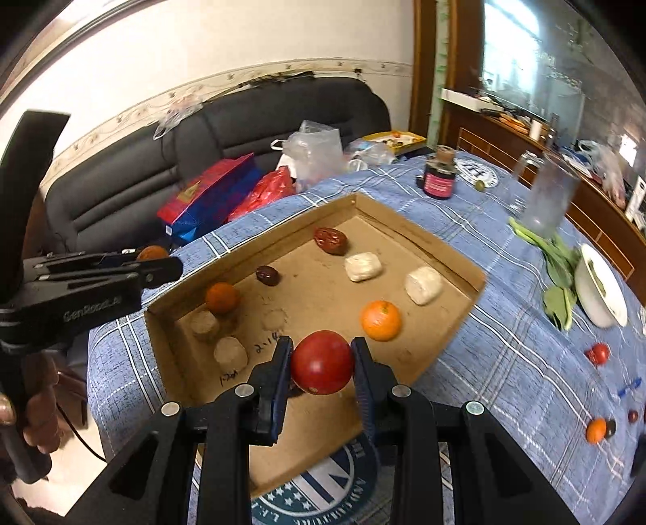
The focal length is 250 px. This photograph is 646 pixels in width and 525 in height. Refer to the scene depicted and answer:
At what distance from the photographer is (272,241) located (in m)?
0.28

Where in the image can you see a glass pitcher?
(551, 198)

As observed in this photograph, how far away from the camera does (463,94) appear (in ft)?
2.32

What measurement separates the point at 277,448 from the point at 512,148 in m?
1.11

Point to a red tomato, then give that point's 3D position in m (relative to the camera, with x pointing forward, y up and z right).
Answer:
[322,362], at (0.098, -0.035, 0.001)

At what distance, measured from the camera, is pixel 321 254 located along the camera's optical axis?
0.29m

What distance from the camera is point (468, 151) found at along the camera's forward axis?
34.69 inches

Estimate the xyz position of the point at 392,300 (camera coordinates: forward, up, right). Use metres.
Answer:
(0.246, -0.023, 0.075)

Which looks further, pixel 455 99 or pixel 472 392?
pixel 455 99

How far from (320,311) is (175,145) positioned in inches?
38.58

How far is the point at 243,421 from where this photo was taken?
0.06 metres

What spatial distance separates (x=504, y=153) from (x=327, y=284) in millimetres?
981

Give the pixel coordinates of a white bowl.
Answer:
(600, 292)

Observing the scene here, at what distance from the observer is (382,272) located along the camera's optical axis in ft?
0.89

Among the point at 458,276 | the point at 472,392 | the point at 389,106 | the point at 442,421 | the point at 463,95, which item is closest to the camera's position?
the point at 442,421

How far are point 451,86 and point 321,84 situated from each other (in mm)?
619

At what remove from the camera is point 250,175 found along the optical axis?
0.71 metres

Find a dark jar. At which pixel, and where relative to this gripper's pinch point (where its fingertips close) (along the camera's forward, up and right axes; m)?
[439, 178], offset (0.215, 0.198, 0.193)

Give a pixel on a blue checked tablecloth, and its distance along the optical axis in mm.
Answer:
(505, 282), 245 mm

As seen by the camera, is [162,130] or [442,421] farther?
[162,130]

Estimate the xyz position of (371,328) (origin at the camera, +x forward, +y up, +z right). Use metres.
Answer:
(0.206, -0.043, 0.045)

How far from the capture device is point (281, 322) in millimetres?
235
